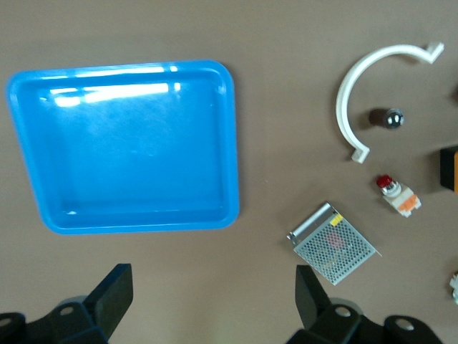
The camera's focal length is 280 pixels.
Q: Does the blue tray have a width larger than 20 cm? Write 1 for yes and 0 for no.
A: 1
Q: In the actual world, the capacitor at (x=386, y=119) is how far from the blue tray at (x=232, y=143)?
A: 22.8 cm
